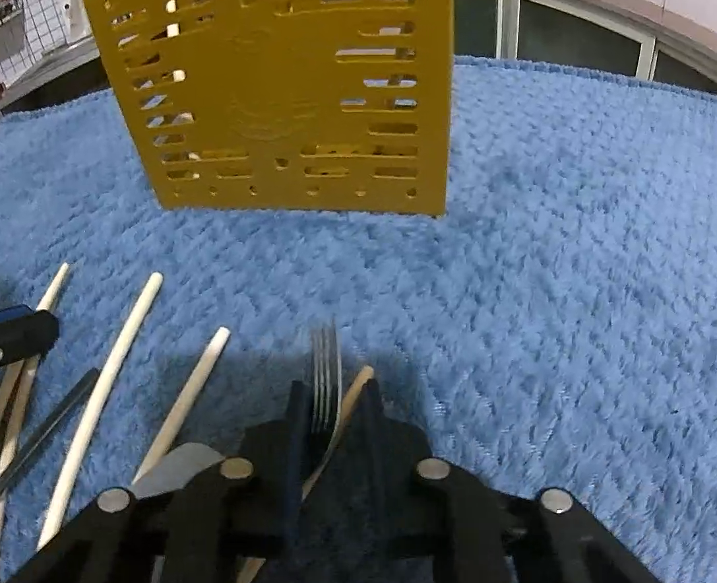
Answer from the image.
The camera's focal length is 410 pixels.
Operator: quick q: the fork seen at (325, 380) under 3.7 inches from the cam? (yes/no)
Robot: No
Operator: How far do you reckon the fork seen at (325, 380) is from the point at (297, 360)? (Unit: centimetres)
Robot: Approximately 1.9 centimetres
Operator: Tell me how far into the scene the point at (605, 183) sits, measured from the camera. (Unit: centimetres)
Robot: Approximately 19.4 centimetres
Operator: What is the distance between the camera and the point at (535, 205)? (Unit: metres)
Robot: Approximately 0.183 metres
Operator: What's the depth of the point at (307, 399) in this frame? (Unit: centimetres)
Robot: Approximately 11.2 centimetres
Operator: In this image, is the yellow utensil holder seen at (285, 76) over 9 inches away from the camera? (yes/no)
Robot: No
